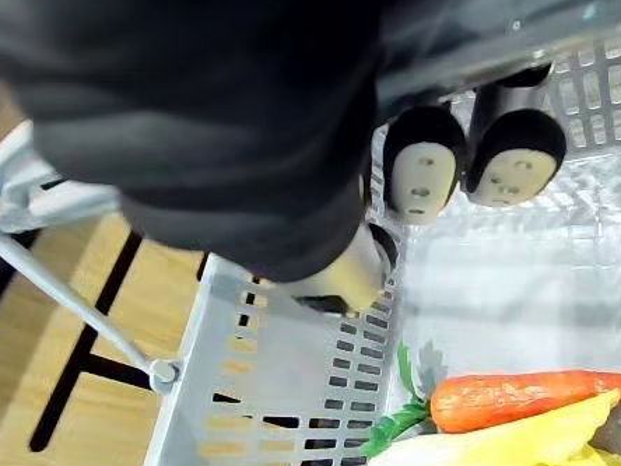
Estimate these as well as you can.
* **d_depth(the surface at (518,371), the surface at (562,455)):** 9.3 centimeters
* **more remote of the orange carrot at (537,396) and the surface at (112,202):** the orange carrot at (537,396)
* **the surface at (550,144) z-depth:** 9.1 centimeters
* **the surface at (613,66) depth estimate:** 24.8 centimeters
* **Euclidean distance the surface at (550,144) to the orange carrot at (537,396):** 19.2 centimeters
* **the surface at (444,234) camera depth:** 35.7 centimeters
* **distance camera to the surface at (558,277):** 29.3 centimeters
